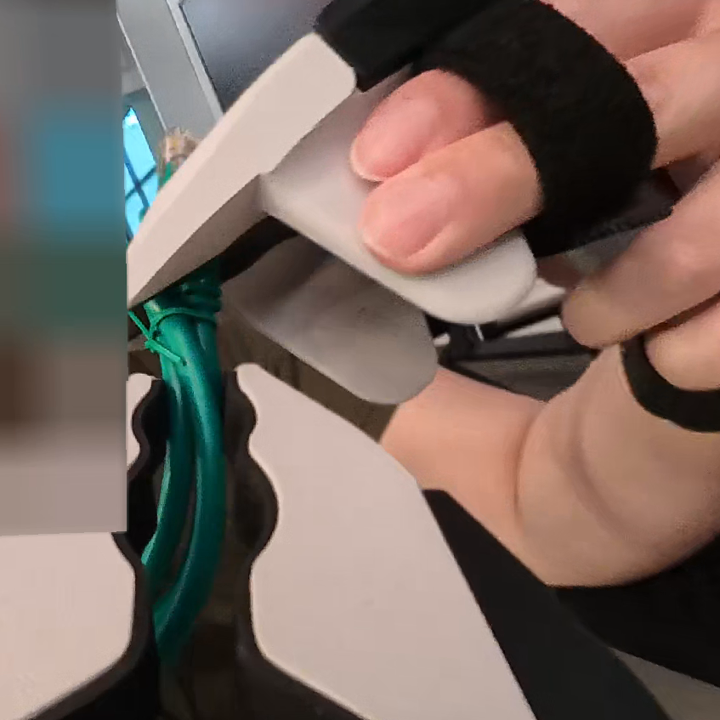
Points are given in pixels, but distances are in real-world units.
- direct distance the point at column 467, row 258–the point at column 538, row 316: 126.8 centimetres
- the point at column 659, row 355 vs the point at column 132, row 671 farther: the point at column 659, row 355
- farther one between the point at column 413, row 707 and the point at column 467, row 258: the point at column 467, row 258
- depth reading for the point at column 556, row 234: 12.9 centimetres
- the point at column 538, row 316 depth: 136.2 centimetres
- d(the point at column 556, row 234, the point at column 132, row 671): 9.9 centimetres
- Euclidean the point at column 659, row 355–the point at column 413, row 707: 11.3 centimetres
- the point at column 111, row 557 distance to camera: 7.8 centimetres
